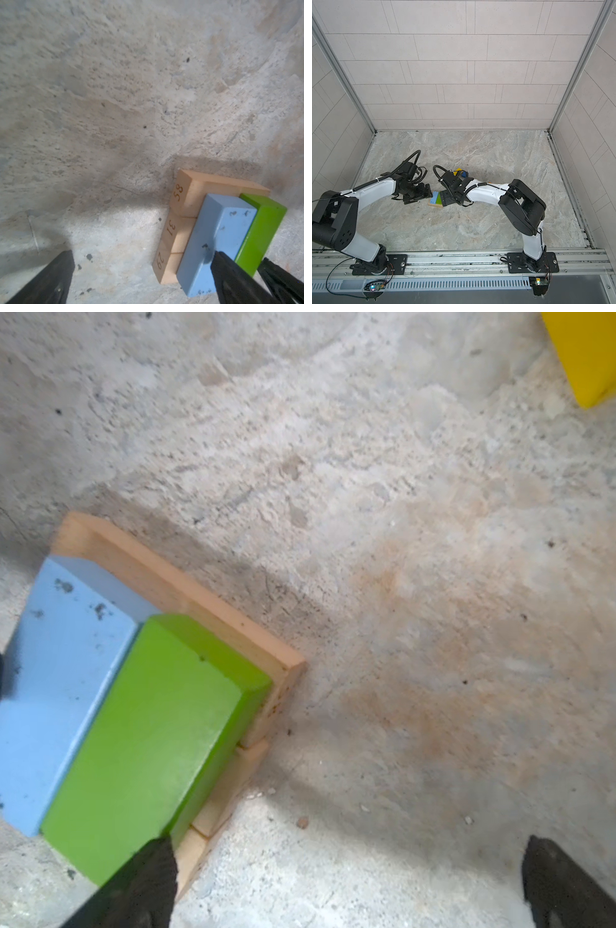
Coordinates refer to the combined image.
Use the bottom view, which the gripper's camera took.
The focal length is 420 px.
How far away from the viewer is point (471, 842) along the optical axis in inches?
4.26

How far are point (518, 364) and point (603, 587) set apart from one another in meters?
0.057

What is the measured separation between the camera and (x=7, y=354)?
0.143m

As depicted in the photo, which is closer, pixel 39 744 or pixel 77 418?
pixel 39 744

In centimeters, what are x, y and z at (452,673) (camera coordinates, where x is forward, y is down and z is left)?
(10.8, 1.4, -3.9)

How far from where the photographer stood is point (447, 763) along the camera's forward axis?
10.9 cm

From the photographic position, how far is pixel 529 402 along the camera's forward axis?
0.331 feet

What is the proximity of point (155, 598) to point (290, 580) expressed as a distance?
36mm

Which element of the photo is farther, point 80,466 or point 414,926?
point 80,466

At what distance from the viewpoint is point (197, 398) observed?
0.413 ft

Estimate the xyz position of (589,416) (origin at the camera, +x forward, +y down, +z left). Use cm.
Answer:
(9.7, -4.7, -7.0)

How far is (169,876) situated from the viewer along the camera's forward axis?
0.300 feet

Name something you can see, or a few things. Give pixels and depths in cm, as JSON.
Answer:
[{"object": "green bar", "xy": [153, 739], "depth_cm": 9.9}]

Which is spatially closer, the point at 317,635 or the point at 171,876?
the point at 171,876

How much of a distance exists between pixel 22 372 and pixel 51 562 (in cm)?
7.6

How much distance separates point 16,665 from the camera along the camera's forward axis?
109mm

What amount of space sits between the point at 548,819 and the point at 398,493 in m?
0.089

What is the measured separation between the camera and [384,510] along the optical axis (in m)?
0.112
